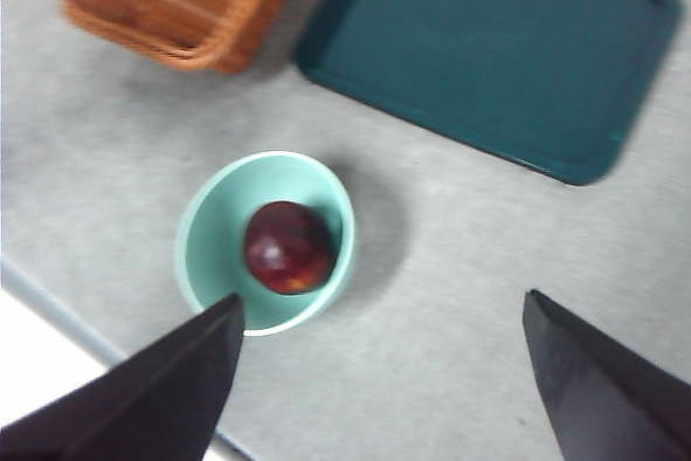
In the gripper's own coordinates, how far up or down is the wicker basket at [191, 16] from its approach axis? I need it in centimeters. You'd move 3.8 cm up.
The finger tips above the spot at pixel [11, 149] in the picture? No.
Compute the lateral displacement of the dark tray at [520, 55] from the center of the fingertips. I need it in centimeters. 10.2 cm right.
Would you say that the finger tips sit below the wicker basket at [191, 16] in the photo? Yes.
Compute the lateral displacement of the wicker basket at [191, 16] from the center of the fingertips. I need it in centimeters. 17.6 cm left.
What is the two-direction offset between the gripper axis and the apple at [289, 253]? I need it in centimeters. Shift 5.9 cm left and 8.9 cm down.
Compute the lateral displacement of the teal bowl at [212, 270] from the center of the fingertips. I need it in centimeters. 11.6 cm left.
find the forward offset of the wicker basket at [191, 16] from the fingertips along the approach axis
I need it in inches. 15.9 in more.
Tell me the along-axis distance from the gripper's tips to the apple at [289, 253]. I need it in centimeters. 18.7 cm or so.
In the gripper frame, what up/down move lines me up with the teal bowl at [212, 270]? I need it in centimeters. Shift 11.3 cm down.
